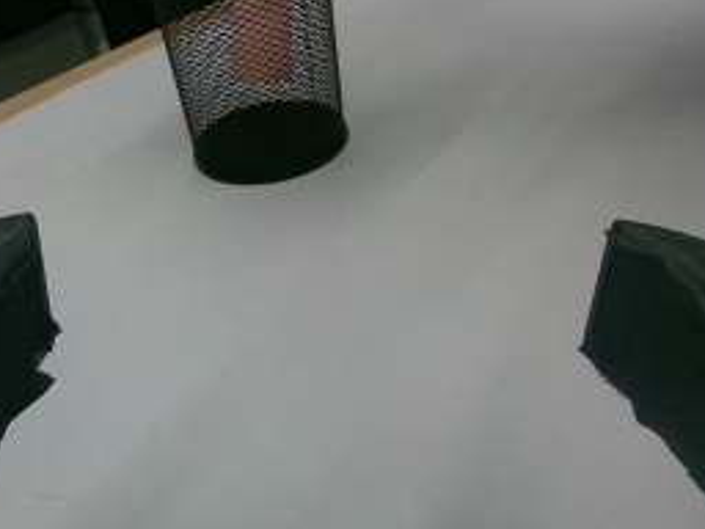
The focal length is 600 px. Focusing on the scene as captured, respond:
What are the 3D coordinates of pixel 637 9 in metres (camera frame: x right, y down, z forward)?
(0.184, -0.166, 0.416)

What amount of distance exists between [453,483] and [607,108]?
0.744ft

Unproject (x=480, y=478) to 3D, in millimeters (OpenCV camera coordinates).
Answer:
(33, 57, 163)

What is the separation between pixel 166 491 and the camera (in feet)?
0.540

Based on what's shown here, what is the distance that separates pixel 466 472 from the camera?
16.5 cm

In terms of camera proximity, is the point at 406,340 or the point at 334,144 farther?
the point at 334,144

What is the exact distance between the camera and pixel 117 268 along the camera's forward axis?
248 mm

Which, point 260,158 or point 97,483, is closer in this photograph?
point 97,483

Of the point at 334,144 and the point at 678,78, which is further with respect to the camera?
the point at 678,78

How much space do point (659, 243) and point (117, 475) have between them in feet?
0.504

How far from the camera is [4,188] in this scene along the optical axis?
12.43 inches

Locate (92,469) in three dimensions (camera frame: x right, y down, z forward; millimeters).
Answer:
(-79, 62, 172)

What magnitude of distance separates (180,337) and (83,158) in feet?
0.587

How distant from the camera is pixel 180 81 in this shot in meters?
0.272

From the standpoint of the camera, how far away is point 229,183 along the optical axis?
295 mm

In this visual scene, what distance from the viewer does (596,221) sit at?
245 mm

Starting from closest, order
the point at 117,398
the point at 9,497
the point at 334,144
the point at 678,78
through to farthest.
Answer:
1. the point at 9,497
2. the point at 117,398
3. the point at 334,144
4. the point at 678,78

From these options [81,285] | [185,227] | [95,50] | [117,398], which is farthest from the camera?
[95,50]

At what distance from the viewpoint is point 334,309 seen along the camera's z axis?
0.715 ft

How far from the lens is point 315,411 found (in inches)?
7.23

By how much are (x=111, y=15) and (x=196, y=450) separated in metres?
1.858

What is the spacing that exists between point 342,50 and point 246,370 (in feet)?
0.950

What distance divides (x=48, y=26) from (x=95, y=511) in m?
1.889
